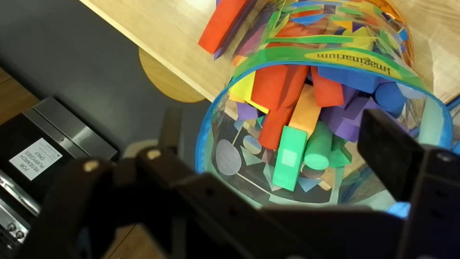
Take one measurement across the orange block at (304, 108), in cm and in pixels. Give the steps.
Actual size ≈ 3.8 cm
Edges: (296, 105), (319, 115)
Apparent size = √((319 - 296)² + (115 - 105)²) = 25 px
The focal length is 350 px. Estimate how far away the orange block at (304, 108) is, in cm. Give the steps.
Distance from the camera = focal length × actual size / apparent size = 350 × 3.8 / 25 = 53.2 cm
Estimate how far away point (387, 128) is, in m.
0.14
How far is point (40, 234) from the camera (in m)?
0.08
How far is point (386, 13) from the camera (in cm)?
52.4
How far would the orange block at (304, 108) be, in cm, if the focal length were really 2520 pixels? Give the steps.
Distance from the camera = focal length × actual size / apparent size = 2520 × 3.8 / 25 = 383.0 cm
